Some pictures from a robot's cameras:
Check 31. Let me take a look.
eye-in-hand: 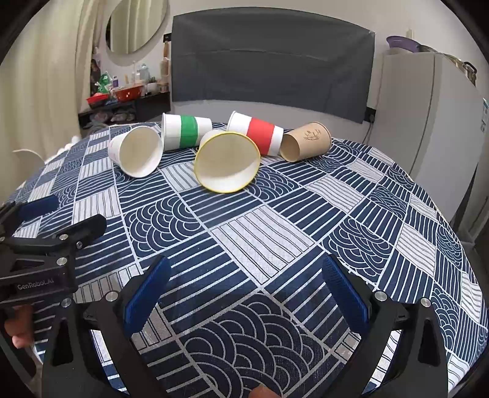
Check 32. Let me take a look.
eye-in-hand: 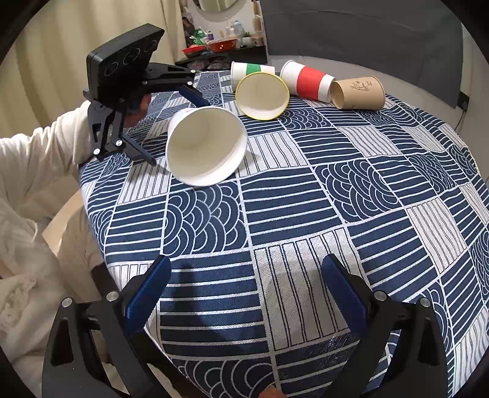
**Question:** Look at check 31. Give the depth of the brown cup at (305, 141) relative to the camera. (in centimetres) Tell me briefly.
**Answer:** I'd say 28.2 cm.

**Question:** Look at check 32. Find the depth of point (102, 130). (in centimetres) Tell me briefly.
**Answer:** Around 15.6 cm.

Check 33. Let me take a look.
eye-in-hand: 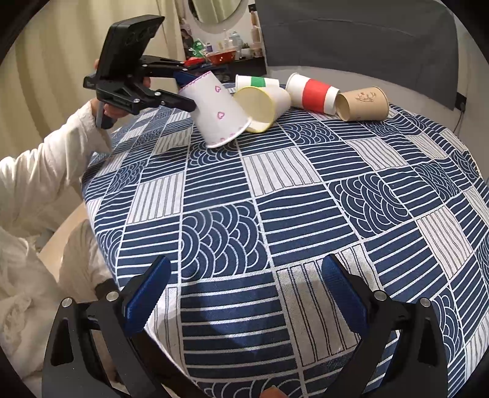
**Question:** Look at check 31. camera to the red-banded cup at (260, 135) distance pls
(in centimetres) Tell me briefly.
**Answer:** The red-banded cup at (260, 135) sits about 28.5 cm away.

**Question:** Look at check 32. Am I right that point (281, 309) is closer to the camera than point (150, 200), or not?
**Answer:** yep

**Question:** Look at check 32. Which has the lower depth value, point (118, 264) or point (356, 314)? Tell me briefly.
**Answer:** It looks like point (356, 314) is nearer.

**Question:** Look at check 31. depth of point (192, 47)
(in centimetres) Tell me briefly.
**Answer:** I'd estimate 76.8 cm.

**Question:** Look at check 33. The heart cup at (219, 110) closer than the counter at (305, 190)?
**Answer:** nope

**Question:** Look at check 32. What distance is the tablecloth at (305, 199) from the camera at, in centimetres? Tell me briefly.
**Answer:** 15.2 cm, roughly.

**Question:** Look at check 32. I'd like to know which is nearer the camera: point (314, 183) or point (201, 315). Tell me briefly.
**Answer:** Point (201, 315), I think.

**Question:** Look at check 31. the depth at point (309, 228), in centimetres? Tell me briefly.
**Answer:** Point (309, 228) sits about 18.5 cm away.

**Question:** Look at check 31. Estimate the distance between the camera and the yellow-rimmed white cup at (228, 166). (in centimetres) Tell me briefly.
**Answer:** Estimated at 22.1 cm.

